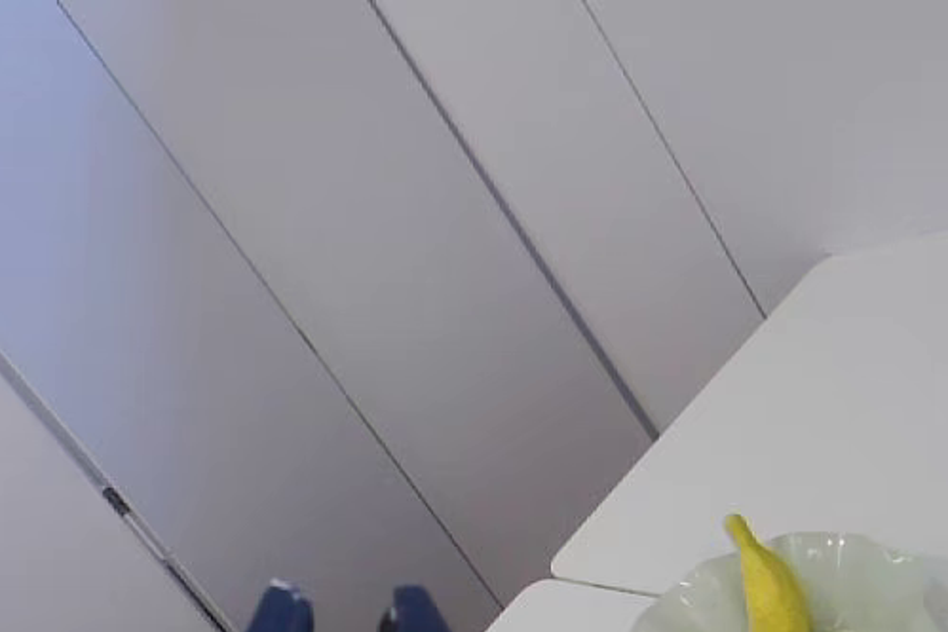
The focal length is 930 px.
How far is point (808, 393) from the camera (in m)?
0.96
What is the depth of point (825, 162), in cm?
113.5
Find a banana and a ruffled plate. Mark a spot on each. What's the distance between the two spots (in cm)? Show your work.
Banana: pixel (774, 619), depth ≈ 66.9 cm
Ruffled plate: pixel (878, 629), depth ≈ 64.6 cm
Difference across the image ≈ 6.1 cm
Depth difference = 66.9 - 64.6 = 2.3 cm
Distance = sqrt(difference across the image^2 + depth difference^2) = sqrt(6.1^2 + 2.3^2) = 6.5 cm
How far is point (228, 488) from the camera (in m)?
1.41
